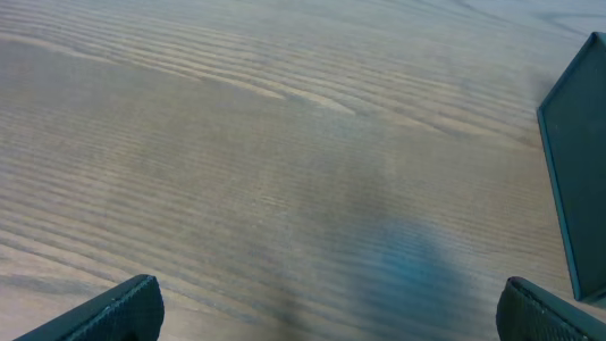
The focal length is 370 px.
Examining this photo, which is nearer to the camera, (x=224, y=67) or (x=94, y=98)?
(x=94, y=98)

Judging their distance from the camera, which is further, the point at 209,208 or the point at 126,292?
the point at 209,208

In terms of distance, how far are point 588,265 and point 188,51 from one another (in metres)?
0.358

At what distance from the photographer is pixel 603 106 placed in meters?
0.231

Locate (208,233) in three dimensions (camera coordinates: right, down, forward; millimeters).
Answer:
(-59, 39, 236)

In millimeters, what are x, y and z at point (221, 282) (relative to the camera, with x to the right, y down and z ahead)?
(-47, 65, 217)

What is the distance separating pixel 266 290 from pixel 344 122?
15.1 centimetres

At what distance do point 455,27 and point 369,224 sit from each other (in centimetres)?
28.8

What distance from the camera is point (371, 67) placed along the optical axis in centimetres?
35.1

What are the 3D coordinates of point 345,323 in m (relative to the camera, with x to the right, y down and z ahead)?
(0.024, 0.085, 0.204)

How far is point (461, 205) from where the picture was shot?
25.6 centimetres

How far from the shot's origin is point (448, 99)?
1.074ft

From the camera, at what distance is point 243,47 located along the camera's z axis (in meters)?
0.361

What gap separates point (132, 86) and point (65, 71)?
62 millimetres

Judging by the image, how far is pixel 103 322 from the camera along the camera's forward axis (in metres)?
0.076

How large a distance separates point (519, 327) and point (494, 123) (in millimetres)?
268

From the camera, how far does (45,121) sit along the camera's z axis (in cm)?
29.0

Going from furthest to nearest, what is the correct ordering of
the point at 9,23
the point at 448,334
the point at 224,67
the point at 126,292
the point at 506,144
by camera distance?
the point at 9,23 > the point at 224,67 > the point at 506,144 > the point at 448,334 > the point at 126,292

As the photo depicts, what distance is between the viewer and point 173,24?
0.380 m

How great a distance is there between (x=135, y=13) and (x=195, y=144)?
203 mm

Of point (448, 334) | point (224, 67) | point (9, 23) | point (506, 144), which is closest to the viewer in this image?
point (448, 334)

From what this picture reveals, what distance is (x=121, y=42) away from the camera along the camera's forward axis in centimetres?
35.6

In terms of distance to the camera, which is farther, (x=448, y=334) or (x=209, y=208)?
(x=209, y=208)
